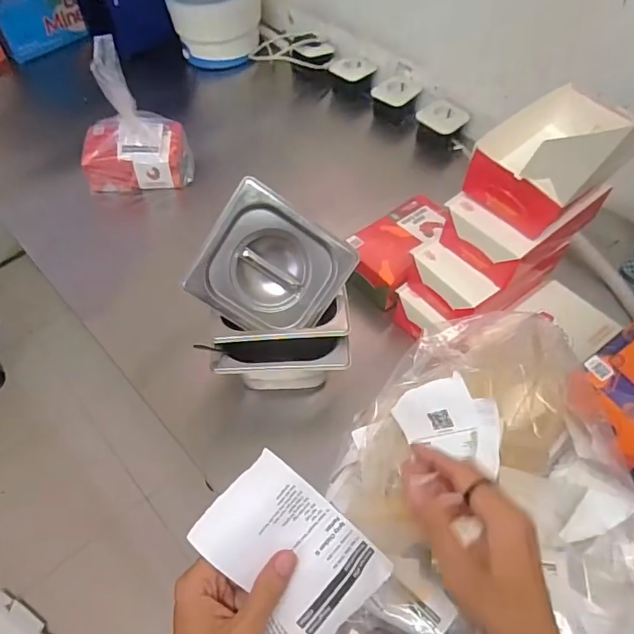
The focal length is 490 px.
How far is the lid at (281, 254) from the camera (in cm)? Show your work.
Opposite edges: (212, 228), (328, 309)
Actual span ≈ 18.5 cm
Apparent span = √((328 - 212)² + (309 - 228)²) = 141 px
Distance = focal length × actual span / apparent span = 490 × 18.5 / 141 = 64.3 cm
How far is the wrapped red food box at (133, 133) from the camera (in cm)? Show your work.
Opposite edges: (110, 35), (110, 192)
Actual span ≈ 28.6 cm
Apparent span = 192 - 35 = 157 px
Distance = focal length × actual span / apparent span = 490 × 28.6 / 157 = 89.3 cm
